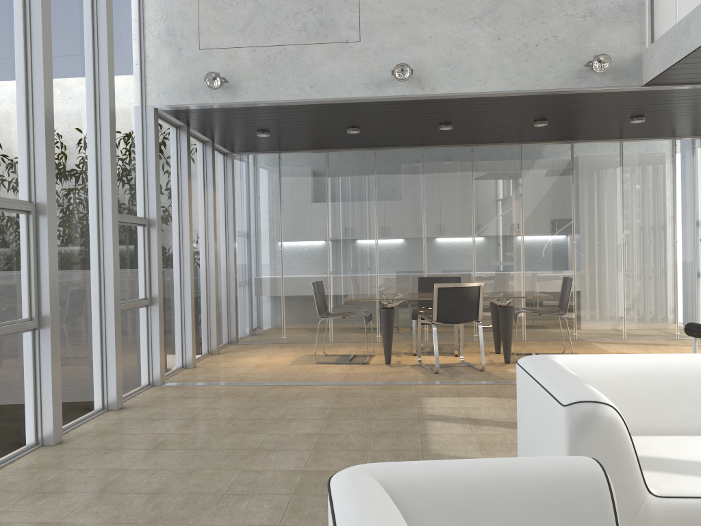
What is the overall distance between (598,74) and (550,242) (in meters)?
3.13

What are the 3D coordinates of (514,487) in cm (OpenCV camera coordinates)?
(39, 53, 144)

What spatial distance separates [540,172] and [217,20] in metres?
4.71

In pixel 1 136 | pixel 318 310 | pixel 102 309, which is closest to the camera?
pixel 1 136

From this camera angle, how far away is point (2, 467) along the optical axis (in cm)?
364

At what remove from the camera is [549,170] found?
27.0ft

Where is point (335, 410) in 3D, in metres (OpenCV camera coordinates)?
(-0.12, 1.17, 4.80)

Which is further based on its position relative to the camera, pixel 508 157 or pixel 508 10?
pixel 508 157

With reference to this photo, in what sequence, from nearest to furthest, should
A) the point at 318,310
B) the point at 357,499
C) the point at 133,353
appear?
the point at 357,499
the point at 133,353
the point at 318,310

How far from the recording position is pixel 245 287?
28.2 ft

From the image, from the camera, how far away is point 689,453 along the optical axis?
248cm

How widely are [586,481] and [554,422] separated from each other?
83 centimetres

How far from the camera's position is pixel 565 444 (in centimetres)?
215

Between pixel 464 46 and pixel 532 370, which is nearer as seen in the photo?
pixel 532 370

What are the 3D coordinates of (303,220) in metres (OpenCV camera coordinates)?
(-0.66, -0.59, 8.51)

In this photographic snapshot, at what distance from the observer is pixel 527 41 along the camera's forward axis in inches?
218

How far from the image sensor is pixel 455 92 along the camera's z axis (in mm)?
5602

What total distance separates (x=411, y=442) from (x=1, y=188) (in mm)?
3030

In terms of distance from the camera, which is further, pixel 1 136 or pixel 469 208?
pixel 469 208

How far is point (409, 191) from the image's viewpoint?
840 cm

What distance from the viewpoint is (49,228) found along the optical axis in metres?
4.05

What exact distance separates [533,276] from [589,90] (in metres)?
3.30

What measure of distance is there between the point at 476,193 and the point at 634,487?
6456 mm
